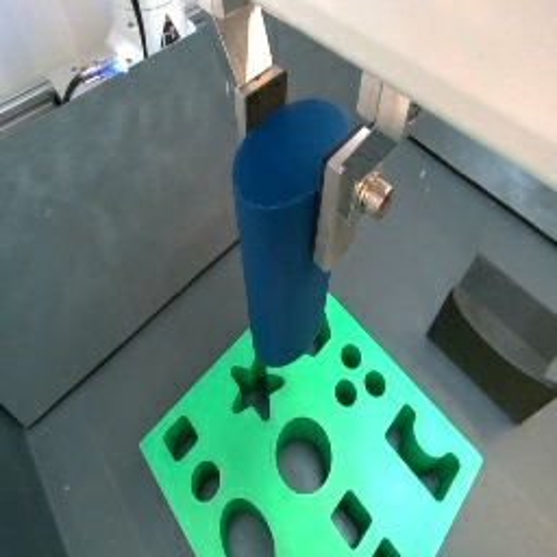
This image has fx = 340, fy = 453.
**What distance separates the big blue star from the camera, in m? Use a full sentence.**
I don't see the big blue star anywhere in the frame.

